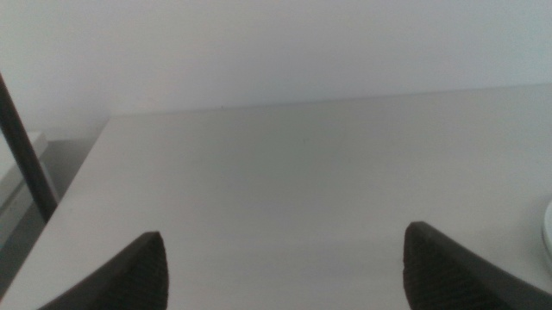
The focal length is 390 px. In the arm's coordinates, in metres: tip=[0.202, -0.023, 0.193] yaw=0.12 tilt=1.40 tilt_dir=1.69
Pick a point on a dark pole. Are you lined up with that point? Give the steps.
Dark pole: pixel (14, 132)
Spot straight below the gripper: below the image
Gap right in the image ≈ -0.256 m
Gap up in the image ≈ 0.254 m
Image right, in the arm's axes = (cos(yaw), sin(yaw)) = (cos(0.12), sin(0.12)) = (0.993, 0.120)
Image up, in the arm's axes = (-sin(yaw), cos(yaw)) = (-0.120, 0.993)
Move = gap right × image right + gap up × image up = -0.256 × (0.993, 0.120) + 0.254 × (-0.120, 0.993) = (-0.285, 0.222) m
New position = tip + move = (0.202, -0.023) + (-0.285, 0.222) = (-0.083, 0.199) m
Length of the move = √((-0.285)² + 0.222²) = 0.361 m
Lined up (within 0.02 m)? 0.361 ≥ 0.02, so no
